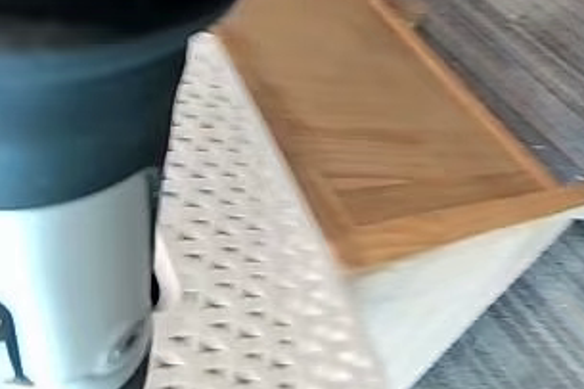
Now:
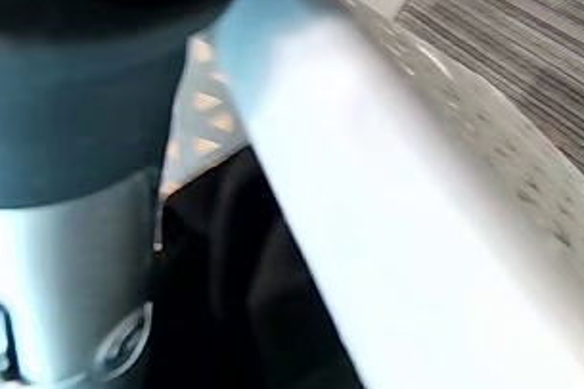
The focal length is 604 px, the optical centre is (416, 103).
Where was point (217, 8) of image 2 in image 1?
on the gripper
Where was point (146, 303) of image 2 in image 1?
on the gripper
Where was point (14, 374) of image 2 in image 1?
on the gripper
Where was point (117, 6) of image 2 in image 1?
on the gripper
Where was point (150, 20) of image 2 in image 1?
on the gripper
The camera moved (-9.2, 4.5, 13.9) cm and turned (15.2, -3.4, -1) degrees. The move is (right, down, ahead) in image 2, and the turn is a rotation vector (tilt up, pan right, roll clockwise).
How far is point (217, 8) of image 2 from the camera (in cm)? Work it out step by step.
In image 1: it moves with the camera, so can't triangulate
Depth ~ 7.0 cm
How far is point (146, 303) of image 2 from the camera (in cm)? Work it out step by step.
In image 1: it moves with the camera, so can't triangulate
Depth ~ 8.2 cm
